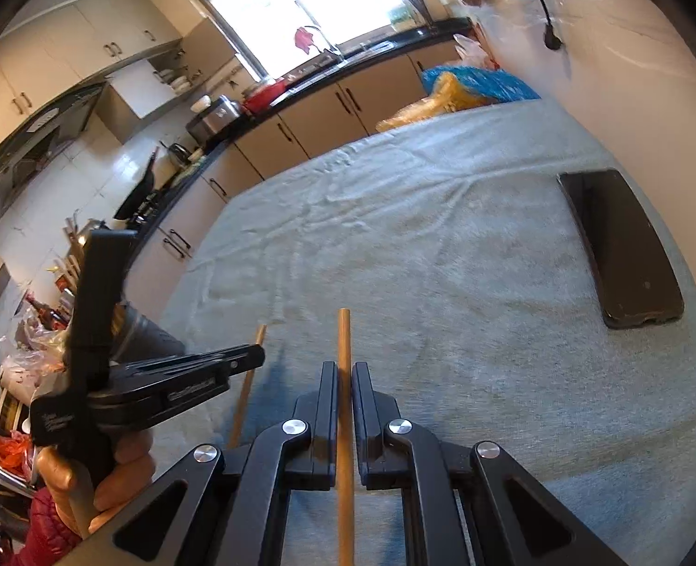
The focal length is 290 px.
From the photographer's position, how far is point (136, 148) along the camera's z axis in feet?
4.457

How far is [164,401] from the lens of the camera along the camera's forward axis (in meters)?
0.104

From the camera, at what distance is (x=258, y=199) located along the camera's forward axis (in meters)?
0.536

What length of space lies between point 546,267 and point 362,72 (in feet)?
4.338

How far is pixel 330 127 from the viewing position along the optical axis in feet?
4.413

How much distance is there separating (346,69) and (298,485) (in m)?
1.463

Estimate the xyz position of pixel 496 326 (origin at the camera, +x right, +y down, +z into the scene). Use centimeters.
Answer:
(10.0, 2.8, 17.3)

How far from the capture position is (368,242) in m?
0.287

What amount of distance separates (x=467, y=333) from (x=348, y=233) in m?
0.179

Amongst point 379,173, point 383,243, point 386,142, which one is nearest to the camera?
point 383,243

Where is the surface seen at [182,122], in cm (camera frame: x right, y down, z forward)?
(-127.2, -127.3, 169.4)

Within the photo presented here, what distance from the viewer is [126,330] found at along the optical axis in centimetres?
25.8

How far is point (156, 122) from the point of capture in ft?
4.871

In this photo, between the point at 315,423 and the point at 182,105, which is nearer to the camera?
the point at 315,423

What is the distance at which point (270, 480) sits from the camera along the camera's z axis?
0.183ft

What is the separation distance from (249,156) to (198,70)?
0.993 meters

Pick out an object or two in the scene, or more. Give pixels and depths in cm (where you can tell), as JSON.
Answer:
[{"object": "thin stick", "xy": [246, 383], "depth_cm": 22.7}, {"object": "black phone", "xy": [624, 248]}]

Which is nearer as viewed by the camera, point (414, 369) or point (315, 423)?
point (315, 423)
